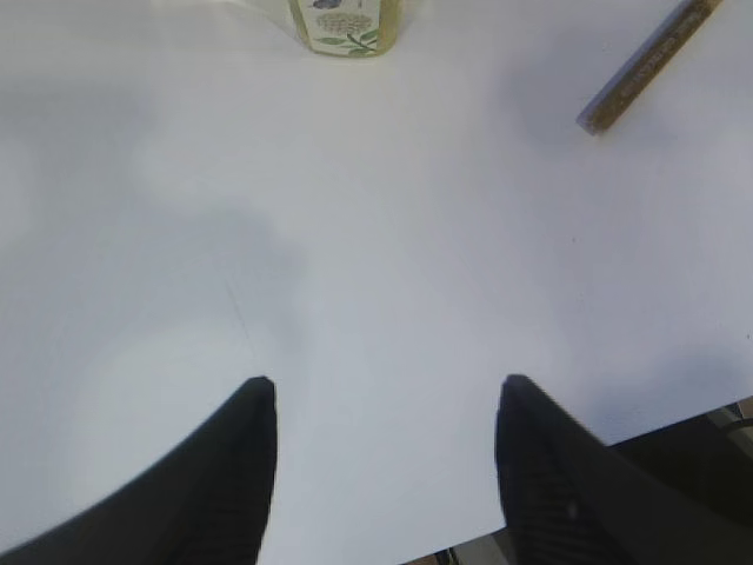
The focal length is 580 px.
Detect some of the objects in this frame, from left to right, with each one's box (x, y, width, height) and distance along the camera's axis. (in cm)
1. floral glass bottle: [289, 0, 112, 58]; 29.7 cm
2. brown wooden stick: [578, 0, 144, 134]; 33.3 cm

